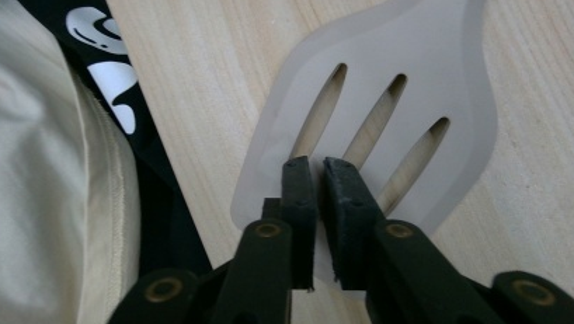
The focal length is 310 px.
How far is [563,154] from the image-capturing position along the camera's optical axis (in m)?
0.10

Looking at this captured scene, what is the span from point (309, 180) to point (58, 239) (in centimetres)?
13.4

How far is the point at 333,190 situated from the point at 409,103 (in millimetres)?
52

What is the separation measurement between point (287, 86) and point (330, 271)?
70 mm

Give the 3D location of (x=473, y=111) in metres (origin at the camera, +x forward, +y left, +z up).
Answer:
(0.105, -0.065, 0.018)

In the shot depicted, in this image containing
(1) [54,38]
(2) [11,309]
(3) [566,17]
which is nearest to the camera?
(3) [566,17]

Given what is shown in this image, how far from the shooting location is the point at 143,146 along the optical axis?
0.14m

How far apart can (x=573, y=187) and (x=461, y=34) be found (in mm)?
64

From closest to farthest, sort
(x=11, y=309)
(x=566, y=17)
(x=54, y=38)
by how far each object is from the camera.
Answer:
(x=566, y=17)
(x=11, y=309)
(x=54, y=38)

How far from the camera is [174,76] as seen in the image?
0.13 m

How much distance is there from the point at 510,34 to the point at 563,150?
0.142 ft

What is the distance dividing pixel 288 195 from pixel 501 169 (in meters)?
0.08

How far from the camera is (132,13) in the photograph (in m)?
0.13

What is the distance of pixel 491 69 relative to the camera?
10.4cm

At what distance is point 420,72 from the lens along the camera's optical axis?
10.8cm

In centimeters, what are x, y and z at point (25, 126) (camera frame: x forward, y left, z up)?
(13.7, 11.7, 1.6)

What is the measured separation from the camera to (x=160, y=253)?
0.542 feet

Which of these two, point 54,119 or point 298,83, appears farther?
point 54,119

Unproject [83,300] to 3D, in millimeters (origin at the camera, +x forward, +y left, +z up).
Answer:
(146, 98, -67)

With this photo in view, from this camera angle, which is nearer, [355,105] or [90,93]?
[355,105]

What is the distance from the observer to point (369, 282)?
71 millimetres

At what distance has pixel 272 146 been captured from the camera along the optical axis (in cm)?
11.9

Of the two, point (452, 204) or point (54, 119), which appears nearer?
point (452, 204)
